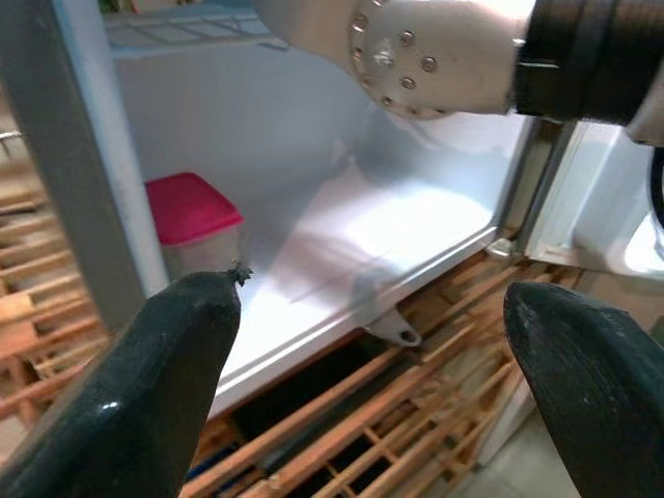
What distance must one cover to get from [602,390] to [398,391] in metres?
0.285

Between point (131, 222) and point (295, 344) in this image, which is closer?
point (131, 222)

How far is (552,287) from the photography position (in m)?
0.091

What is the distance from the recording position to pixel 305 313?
0.346 m

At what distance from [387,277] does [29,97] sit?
0.988ft

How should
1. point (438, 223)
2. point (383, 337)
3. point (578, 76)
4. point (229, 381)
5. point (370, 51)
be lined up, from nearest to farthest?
point (578, 76), point (370, 51), point (229, 381), point (383, 337), point (438, 223)

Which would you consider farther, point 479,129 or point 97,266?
point 479,129

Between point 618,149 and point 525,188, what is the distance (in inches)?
3.66

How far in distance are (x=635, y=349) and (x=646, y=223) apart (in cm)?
35.4

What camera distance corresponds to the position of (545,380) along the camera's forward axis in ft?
0.275

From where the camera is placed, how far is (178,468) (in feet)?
0.232

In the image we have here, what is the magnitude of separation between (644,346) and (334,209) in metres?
0.415

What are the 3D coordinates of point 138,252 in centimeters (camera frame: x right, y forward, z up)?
(-9.1, 19.4, -0.2)

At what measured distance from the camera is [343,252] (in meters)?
0.413

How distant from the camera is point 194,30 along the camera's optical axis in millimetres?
291

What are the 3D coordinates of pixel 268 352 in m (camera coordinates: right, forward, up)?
(-0.050, 0.313, -0.077)

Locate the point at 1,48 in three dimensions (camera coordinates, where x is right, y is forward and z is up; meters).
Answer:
(-0.103, 0.129, 0.062)

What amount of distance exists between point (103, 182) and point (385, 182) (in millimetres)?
392

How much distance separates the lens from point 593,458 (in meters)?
0.070

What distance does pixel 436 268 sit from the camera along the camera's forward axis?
416 mm

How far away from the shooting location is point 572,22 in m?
0.127

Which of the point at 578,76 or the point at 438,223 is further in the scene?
the point at 438,223

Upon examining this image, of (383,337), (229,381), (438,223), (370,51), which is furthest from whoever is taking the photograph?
(438,223)
